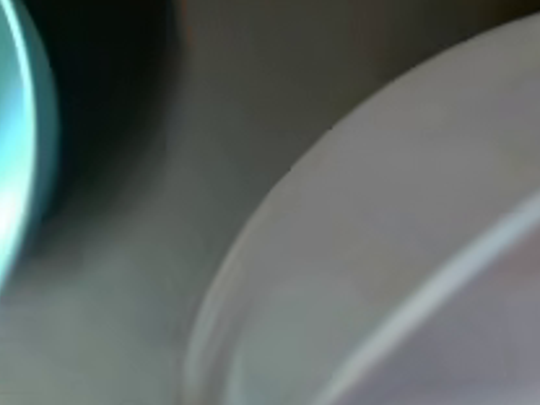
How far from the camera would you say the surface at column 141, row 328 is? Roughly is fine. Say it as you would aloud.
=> Twenty centimetres.
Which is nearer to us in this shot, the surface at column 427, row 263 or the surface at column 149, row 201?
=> The surface at column 427, row 263.
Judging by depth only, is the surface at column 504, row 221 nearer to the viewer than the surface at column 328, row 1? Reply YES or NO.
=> YES.
